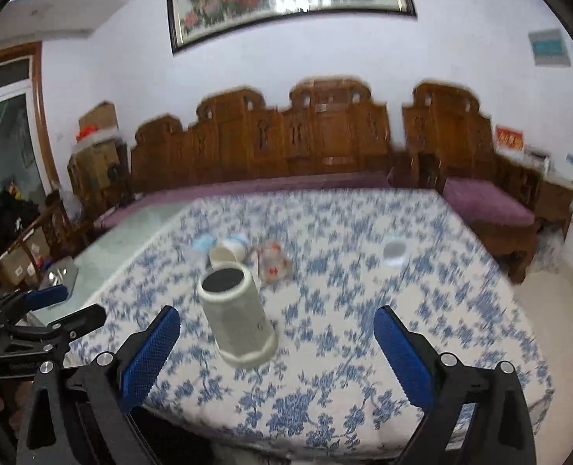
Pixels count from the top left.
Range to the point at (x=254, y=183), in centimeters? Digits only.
152
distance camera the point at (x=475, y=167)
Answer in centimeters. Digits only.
119
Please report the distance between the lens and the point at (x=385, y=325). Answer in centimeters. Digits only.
10
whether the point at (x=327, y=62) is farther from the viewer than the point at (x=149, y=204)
No.
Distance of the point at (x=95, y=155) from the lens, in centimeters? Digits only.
151
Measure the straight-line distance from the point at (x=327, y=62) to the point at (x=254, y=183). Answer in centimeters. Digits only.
97
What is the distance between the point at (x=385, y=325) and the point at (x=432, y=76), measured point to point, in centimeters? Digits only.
174
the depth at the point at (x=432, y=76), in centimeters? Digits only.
111
